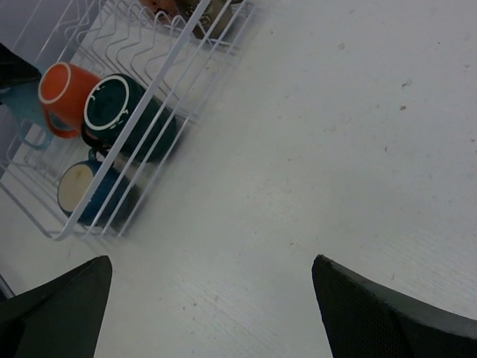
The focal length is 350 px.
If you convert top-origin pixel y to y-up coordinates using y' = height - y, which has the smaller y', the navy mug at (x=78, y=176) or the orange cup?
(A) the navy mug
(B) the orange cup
A
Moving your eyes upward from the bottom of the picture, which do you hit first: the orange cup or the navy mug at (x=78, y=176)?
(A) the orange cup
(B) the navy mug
B
